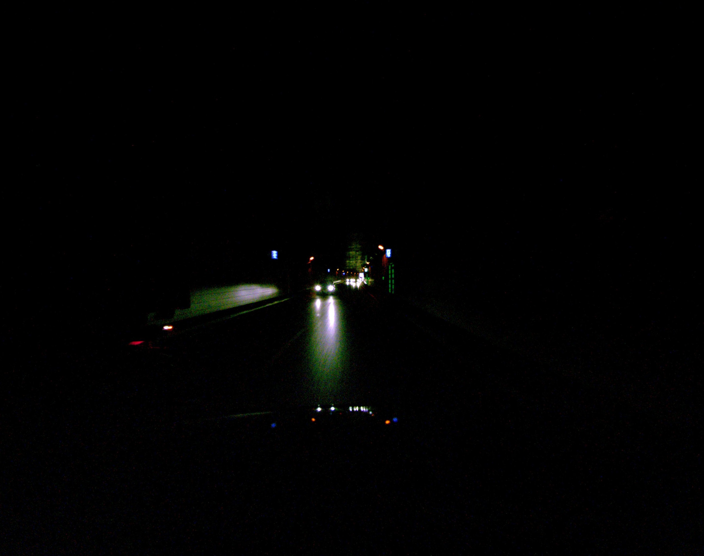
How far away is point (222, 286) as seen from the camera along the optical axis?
37.5 ft

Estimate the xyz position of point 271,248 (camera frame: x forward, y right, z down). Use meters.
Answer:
(17.78, -5.91, -2.30)

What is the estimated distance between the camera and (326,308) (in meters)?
13.6

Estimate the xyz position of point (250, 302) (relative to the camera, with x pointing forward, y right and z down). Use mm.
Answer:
(14448, -6018, 1286)

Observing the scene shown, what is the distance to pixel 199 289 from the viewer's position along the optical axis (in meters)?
9.73

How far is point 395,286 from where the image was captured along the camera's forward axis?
57.1ft

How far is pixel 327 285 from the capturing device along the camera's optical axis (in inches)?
961

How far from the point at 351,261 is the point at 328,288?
72.0ft

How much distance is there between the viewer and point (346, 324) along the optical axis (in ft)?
29.6

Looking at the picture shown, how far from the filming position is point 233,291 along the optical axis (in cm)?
1242

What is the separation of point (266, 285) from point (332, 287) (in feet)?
27.5

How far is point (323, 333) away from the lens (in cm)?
754

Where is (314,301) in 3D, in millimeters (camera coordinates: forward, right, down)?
(17982, -2851, 1521)

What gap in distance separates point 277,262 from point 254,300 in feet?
17.0

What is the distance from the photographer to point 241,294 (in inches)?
526
